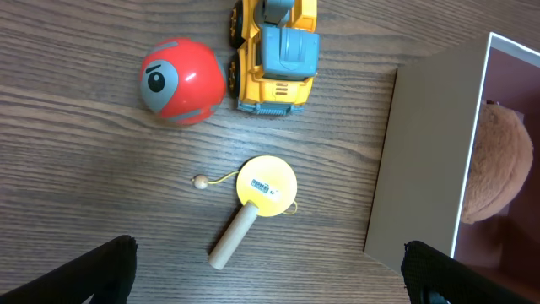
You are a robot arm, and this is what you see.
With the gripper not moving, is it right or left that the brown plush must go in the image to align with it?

left

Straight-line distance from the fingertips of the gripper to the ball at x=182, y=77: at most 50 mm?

No.

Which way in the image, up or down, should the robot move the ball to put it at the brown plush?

down

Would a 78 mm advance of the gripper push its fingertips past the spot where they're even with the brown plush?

No.

